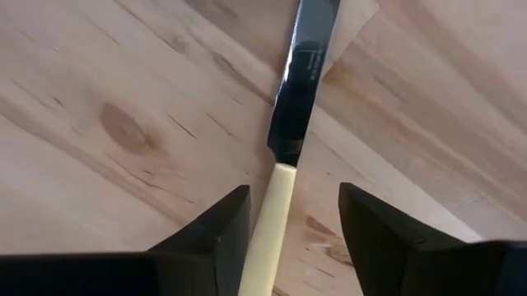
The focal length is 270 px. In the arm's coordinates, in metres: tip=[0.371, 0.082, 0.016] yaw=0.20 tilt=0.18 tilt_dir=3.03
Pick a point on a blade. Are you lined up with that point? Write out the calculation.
Blade: pixel (290, 99)
Where the gripper would land: (297, 181)
Offset right in the image ≈ -0.004 m
Offset up in the image ≈ 0.036 m
Image right, in the arm's axes = (cos(yaw), sin(yaw)) = (cos(0.20), sin(0.20)) = (0.980, 0.199)
Image up, in the arm's axes = (-sin(yaw), cos(yaw)) = (-0.199, 0.980)
Move = offset right × image right + offset up × image up = -0.004 × (0.980, 0.199) + 0.036 × (-0.199, 0.980) = (-0.011, 0.034) m
New position = tip + move = (0.371, 0.082) + (-0.011, 0.034) = (0.360, 0.116) m
Length of the move = √((-0.011)² + 0.034²) = 0.036 m
Lined up (within 0.02 m)? 0.036 ≥ 0.02, so no
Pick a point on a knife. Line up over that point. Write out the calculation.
Knife: pixel (317, 11)
Where the gripper would land: (297, 181)
Offset right in the image ≈ 0.005 m
Offset up in the image ≈ 0.070 m
Image right, in the arm's axes = (cos(yaw), sin(yaw)) = (cos(0.20), sin(0.20)) = (0.980, 0.199)
Image up, in the arm's axes = (-sin(yaw), cos(yaw)) = (-0.199, 0.980)
Move = offset right × image right + offset up × image up = 0.005 × (0.980, 0.199) + 0.070 × (-0.199, 0.980) = (-0.009, 0.070) m
New position = tip + move = (0.371, 0.082) + (-0.009, 0.070) = (0.362, 0.152) m
Length of the move = √((-0.009)² + 0.070²) = 0.071 m
Lined up already (within 0.02 m)? 0.071 ≥ 0.02, so no
